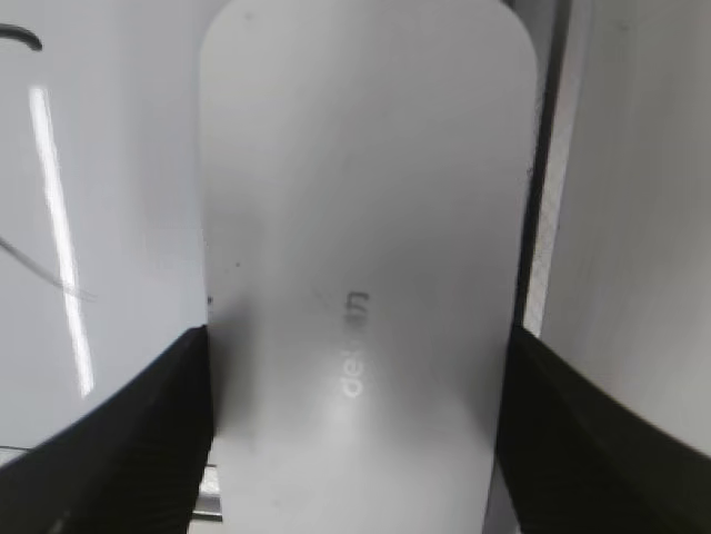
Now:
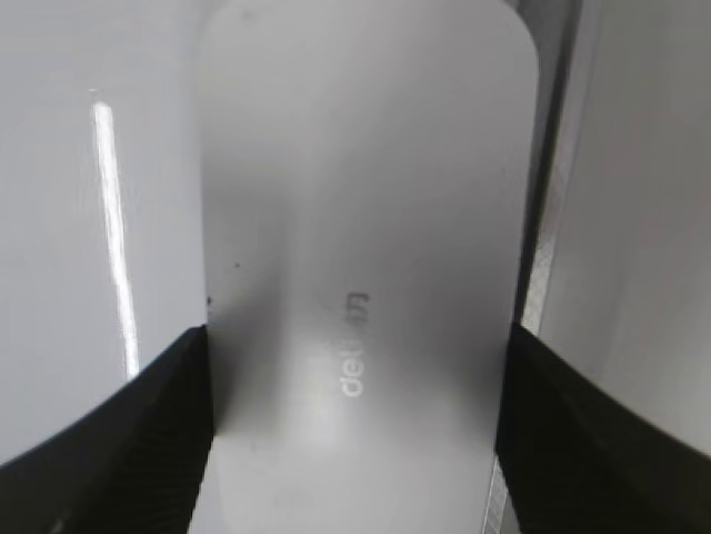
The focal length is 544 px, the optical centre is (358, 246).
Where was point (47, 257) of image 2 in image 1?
out of view
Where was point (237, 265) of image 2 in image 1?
moved
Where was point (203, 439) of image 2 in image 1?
on the gripper
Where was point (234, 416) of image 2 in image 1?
moved
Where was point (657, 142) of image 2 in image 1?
out of view
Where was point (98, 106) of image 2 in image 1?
out of view
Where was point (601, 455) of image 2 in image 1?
on the gripper
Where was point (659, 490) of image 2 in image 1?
on the gripper
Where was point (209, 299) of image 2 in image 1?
moved
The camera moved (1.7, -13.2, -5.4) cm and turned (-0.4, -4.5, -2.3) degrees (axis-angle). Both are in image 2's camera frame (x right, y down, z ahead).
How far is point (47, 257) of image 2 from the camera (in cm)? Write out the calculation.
Same point in image 1: out of view, so can't triangulate
Estimated depth ≈ 17.5 cm
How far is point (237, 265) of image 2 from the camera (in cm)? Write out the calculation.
Same point in image 1: it moved, so can't triangulate
Estimated depth ≈ 10.9 cm
